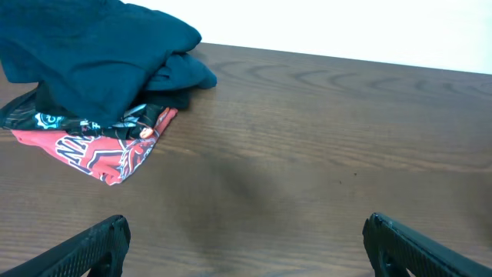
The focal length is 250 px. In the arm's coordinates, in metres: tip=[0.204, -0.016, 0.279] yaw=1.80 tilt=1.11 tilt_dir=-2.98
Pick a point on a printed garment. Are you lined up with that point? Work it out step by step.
Printed garment: at (101, 150)
Spot straight below the gripper: below the picture
Error right in the picture ~ -0.201 m
Error up in the picture ~ 0.196 m
Picture right, in the arm's axes = (cos(yaw), sin(yaw)) = (cos(1.80), sin(1.80)) = (-0.227, 0.974)
Picture up, in the arm's axes = (-sin(yaw), cos(yaw)) = (-0.974, -0.227)
Move = error right * picture right + error up * picture up = -0.201 * (-0.227, 0.974) + 0.196 * (-0.974, -0.227) = (-0.145, -0.240) m
New position = tip + move = (0.204, -0.016) + (-0.145, -0.240) = (0.059, -0.256) m
Length of the move = sqrt((-0.145)**2 + (-0.240)**2) = 0.280 m
Lined up (within 0.02 m)? 0.280 >= 0.02, so no
